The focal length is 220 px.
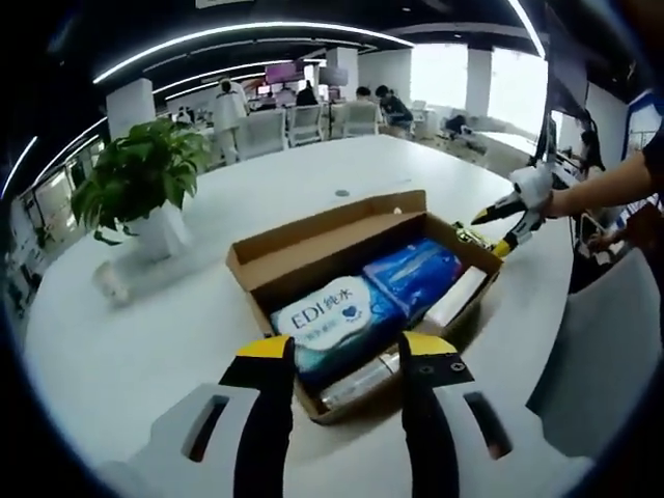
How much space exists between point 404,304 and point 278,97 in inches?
141.29

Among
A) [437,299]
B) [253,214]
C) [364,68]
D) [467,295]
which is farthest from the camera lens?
[364,68]

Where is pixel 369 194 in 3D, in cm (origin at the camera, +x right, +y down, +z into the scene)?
(7.5, -12.3, 57.9)

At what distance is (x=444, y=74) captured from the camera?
3.705 metres

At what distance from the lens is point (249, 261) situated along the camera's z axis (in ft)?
1.181

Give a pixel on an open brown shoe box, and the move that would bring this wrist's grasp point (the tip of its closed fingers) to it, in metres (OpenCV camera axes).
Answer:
(272,272), offset (-0.084, -0.011, 0.138)

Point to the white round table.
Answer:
(125,353)

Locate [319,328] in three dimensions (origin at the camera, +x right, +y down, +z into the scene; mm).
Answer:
(-24, 91, 215)

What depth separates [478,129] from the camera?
3592 mm

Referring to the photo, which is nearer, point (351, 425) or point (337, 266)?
point (351, 425)

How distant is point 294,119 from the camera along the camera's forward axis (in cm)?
238.1

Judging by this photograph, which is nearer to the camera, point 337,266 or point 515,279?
point 337,266

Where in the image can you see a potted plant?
(140, 176)

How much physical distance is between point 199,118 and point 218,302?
21.454ft

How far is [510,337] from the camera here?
0.772ft

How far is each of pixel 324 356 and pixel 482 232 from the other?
0.444 meters

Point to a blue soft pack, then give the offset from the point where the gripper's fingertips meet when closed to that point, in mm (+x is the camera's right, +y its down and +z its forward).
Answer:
(415, 272), offset (99, -8, 151)

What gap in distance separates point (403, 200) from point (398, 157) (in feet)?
1.829

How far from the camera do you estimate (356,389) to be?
18.8 centimetres

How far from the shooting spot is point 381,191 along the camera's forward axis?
0.595 metres

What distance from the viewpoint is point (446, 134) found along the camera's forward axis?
3.881m
